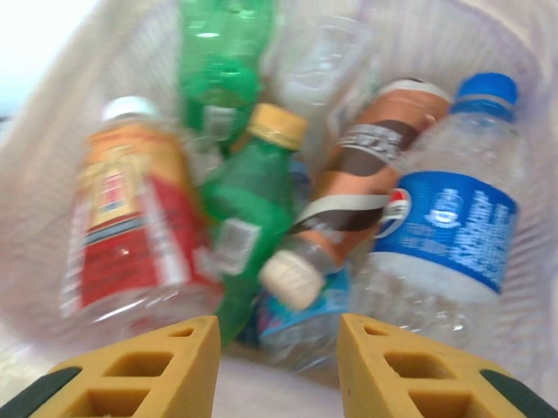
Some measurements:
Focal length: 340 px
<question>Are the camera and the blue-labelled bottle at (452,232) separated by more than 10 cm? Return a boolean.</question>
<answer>true</answer>
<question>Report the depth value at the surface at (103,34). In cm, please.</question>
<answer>19.6</answer>
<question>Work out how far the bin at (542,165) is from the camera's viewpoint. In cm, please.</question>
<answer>14.6</answer>
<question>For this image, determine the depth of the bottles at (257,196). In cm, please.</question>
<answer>19.0</answer>
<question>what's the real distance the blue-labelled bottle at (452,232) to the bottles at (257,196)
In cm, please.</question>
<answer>9.8</answer>
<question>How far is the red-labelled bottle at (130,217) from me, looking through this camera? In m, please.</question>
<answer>0.144</answer>
